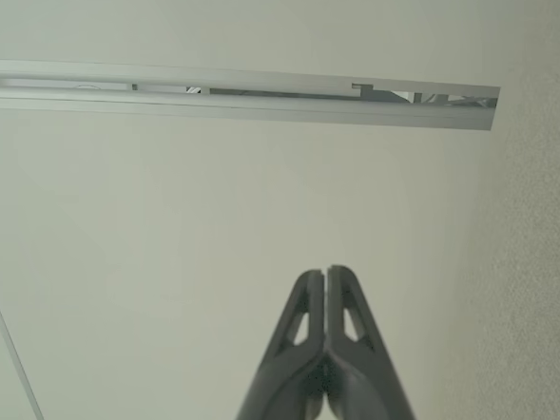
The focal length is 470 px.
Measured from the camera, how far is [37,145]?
86.6cm

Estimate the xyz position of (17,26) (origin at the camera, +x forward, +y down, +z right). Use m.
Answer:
(0.786, -0.287, -0.410)

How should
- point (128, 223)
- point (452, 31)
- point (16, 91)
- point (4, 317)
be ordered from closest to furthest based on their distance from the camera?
1. point (452, 31)
2. point (16, 91)
3. point (128, 223)
4. point (4, 317)

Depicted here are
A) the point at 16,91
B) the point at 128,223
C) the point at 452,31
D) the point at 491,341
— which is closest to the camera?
the point at 491,341

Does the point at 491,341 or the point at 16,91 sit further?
the point at 16,91

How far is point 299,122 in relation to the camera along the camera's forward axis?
805 millimetres

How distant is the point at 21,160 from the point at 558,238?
0.882m

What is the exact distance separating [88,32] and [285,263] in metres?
0.510

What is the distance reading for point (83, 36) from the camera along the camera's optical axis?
30.91 inches

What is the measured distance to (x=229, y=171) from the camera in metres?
0.853

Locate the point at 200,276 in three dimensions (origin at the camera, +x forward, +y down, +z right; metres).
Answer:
(0.948, 0.133, -0.158)

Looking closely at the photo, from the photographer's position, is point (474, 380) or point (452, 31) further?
point (452, 31)

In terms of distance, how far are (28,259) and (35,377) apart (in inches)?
12.68

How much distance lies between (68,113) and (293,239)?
0.441m

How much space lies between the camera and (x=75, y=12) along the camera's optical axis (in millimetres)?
771

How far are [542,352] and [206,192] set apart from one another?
2.217ft

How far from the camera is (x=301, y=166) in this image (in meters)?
0.833

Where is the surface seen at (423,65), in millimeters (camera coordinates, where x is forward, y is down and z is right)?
(741, -229, 227)

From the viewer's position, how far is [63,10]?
77.1 centimetres

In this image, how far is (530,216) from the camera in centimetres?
31.8

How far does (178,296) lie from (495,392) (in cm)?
73.4

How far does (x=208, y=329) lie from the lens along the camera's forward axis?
1.001 metres
